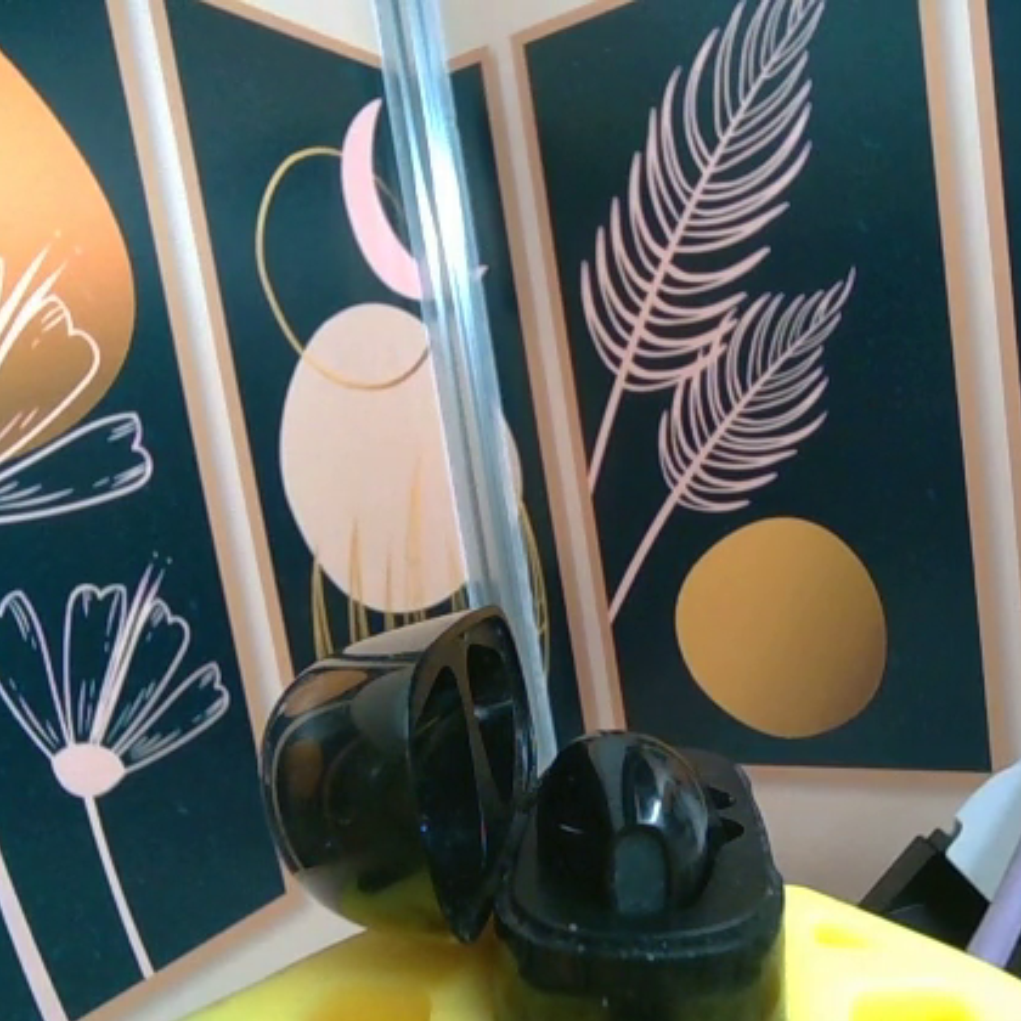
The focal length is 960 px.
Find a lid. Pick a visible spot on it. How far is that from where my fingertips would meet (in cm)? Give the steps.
Where the fingertips would meet: at (644, 938), depth ~ 9.4 cm
Lid: at (399, 771), depth ~ 6.9 cm
Forward = object depth - fingertip depth = 6.9 - 9.4 = -2.5 cm
Right of the fingertips ~ -1.8 cm
Down from the fingertips ~ -2.1 cm
Straight-line distance = sqrt(forward**2 + right**2 + down**2) = sqrt((-2.5)**2 + (-1.8)**2 + (-2.1)**2) = 3.7 cm
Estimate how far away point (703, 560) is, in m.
0.792
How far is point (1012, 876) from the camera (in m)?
0.208
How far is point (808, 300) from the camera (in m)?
0.710
